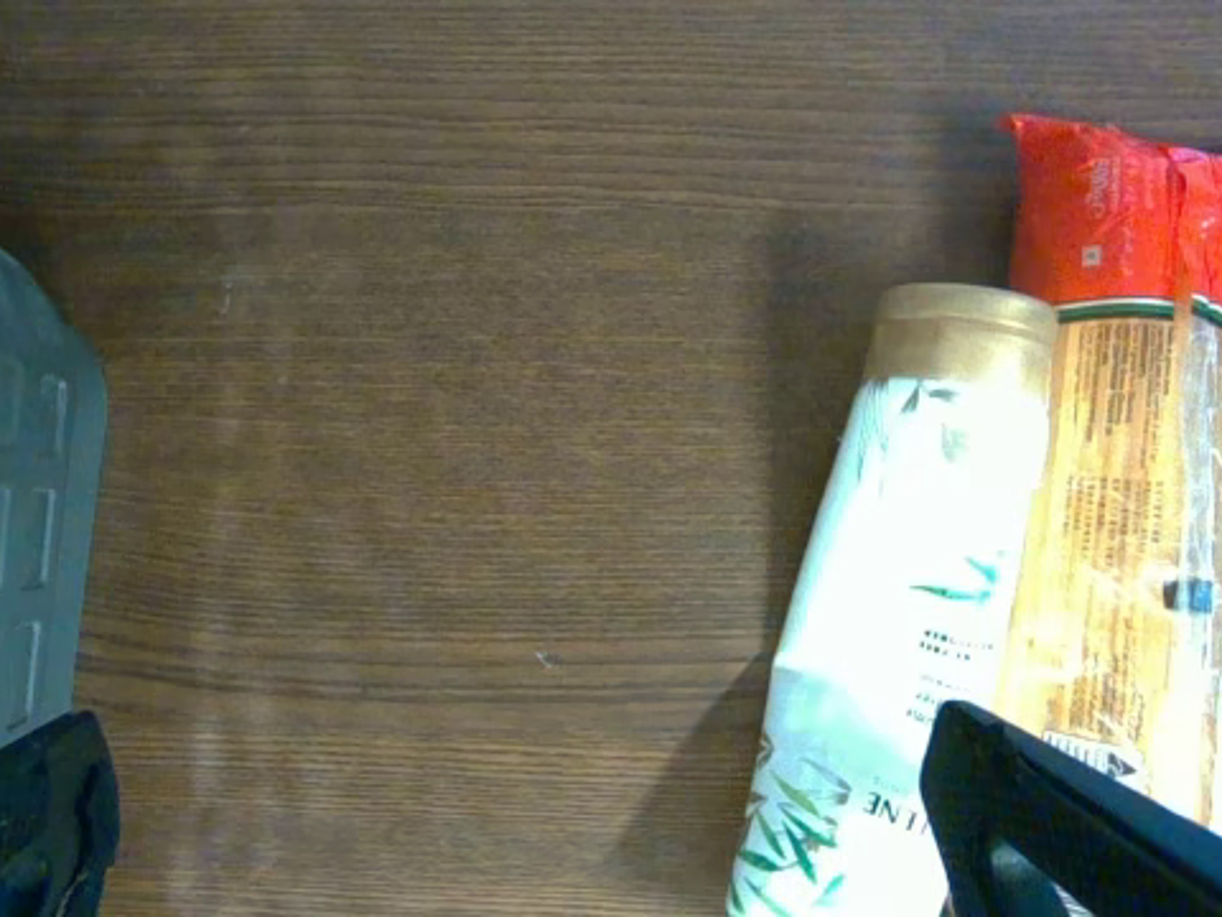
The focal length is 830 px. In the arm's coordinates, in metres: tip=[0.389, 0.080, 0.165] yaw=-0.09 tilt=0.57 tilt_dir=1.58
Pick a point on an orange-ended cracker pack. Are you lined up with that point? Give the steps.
Orange-ended cracker pack: at (1164, 230)
Going straight down, the gripper lands at: (554, 624)
Gap right in the image ≈ 0.172 m
Gap up in the image ≈ 0.113 m
Image right, in the arm's axes = (cos(yaw), sin(yaw)) = (cos(-0.09), sin(-0.09)) = (0.996, -0.090)
Image up, in the arm's axes = (-sin(yaw), cos(yaw)) = (0.090, 0.996)
Move = gap right × image right + gap up × image up = 0.172 × (0.996, -0.090) + 0.113 × (0.090, 0.996) = (0.181, 0.097) m
Goal = tip + move = (0.389, 0.080) + (0.181, 0.097) = (0.570, 0.177) m
Distance to move = √(0.181² + 0.097²) = 0.205 m
Lined up (within 0.02 m)? 0.205 ≥ 0.02, so no
